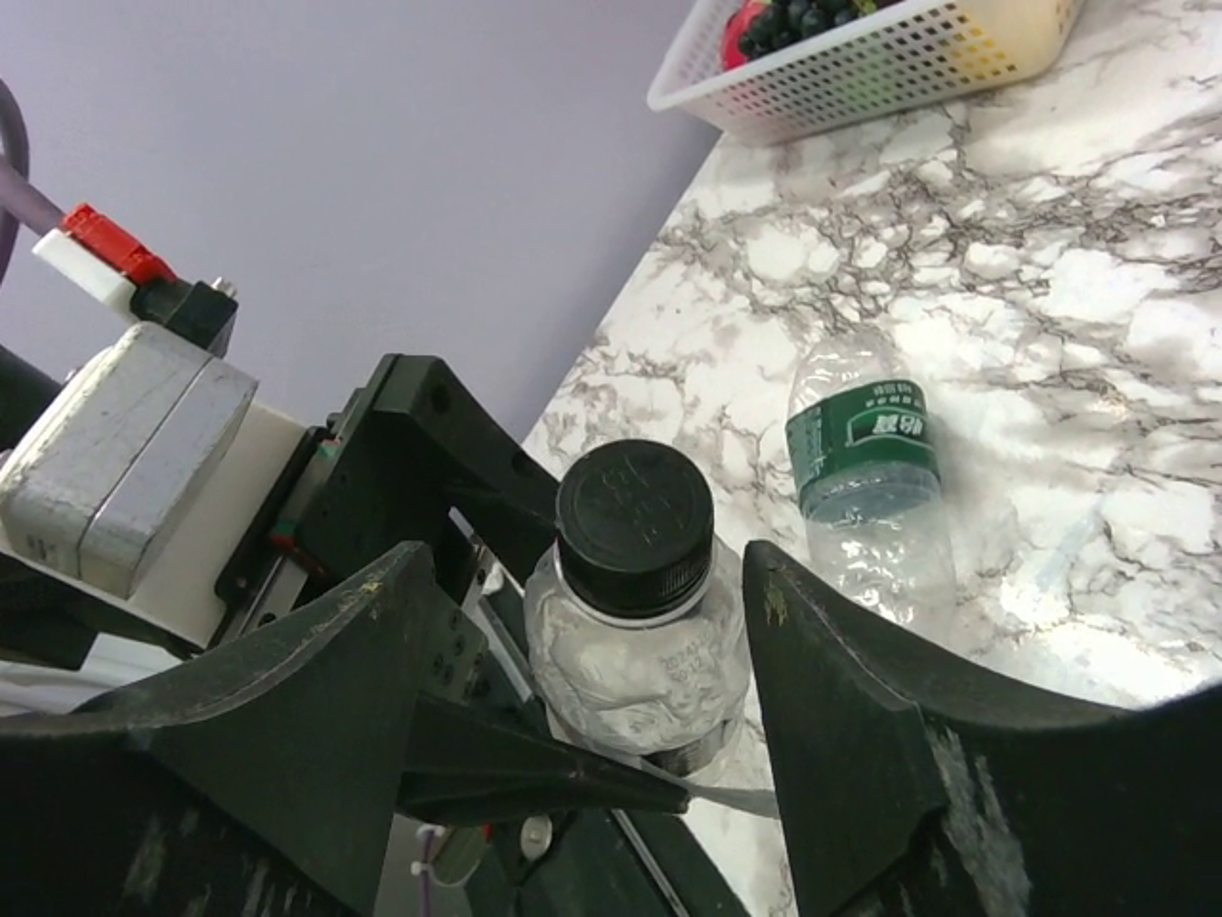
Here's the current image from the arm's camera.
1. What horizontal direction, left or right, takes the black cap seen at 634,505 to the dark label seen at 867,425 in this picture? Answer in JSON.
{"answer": "right"}
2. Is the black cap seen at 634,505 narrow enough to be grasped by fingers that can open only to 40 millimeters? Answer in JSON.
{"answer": true}
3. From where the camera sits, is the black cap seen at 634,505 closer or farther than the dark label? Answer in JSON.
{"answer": "closer"}
